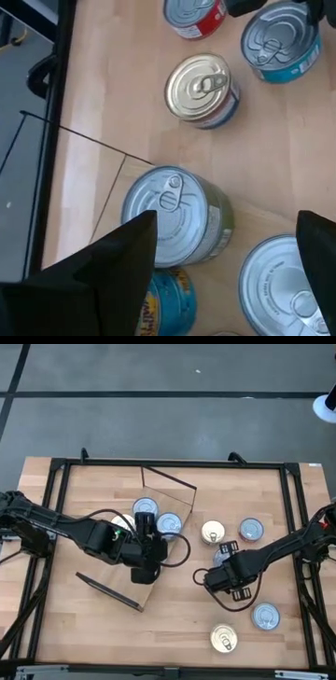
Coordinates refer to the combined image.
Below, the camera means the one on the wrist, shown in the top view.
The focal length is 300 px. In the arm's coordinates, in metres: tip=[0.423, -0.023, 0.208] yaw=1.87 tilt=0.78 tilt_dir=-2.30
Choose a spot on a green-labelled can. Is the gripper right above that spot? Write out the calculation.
Green-labelled can: pixel (176, 214)
Spot straight below the gripper: (316, 249)
Offset right in the picture ~ -0.093 m
Offset up in the picture ~ 0.027 m
Picture right, in the arm's axes = (cos(yaw), sin(yaw)) = (cos(1.87), sin(1.87)) = (-0.295, 0.956)
Picture up, in the arm's axes = (-sin(yaw), cos(yaw)) = (-0.956, -0.295)
Move = offset right * picture right + offset up * picture up = -0.093 * (-0.295, 0.956) + 0.027 * (-0.956, -0.295) = (0.002, -0.097) m
Target = tip + move = (0.423, -0.023) + (0.002, -0.097) = (0.425, -0.120) m
Length of the move = sqrt(0.002**2 + (-0.097)**2) = 0.097 m
Lined up (within 0.02 m)? 0.097 >= 0.02, so no
